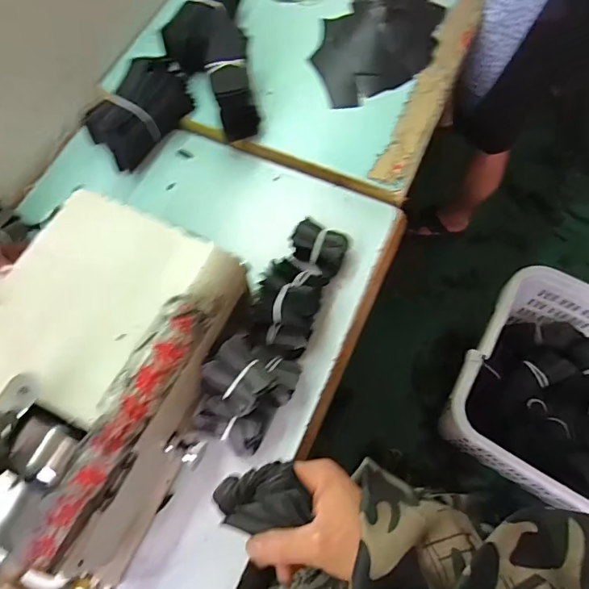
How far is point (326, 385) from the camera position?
57.9 centimetres

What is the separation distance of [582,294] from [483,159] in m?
0.43

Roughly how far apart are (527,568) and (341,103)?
655mm

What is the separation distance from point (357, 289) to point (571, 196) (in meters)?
1.34

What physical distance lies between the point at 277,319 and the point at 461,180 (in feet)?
3.32

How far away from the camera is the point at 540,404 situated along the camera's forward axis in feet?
3.74

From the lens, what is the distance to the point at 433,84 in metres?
0.72

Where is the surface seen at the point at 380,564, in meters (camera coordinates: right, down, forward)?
(0.054, 0.171, 0.291)

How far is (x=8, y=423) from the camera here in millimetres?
430

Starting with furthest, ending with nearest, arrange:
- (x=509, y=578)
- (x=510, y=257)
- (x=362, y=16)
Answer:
(x=510, y=257)
(x=362, y=16)
(x=509, y=578)

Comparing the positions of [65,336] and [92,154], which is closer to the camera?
[65,336]

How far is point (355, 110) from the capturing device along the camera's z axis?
72.8cm

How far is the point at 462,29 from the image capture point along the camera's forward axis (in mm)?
768

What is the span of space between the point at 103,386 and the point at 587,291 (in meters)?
1.11

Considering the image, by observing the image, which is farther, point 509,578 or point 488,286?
point 488,286

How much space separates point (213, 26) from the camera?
29.23 inches

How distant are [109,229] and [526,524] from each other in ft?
1.60

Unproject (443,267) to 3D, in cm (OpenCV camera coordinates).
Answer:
(48.9, -8.9, 150.6)

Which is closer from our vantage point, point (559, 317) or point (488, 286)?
point (559, 317)

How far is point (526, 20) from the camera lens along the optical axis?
2.579 ft

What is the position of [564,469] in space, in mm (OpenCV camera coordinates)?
(671, 436, 1139)

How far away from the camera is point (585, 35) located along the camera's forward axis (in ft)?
5.03

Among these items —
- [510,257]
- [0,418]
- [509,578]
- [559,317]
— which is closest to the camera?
[509,578]
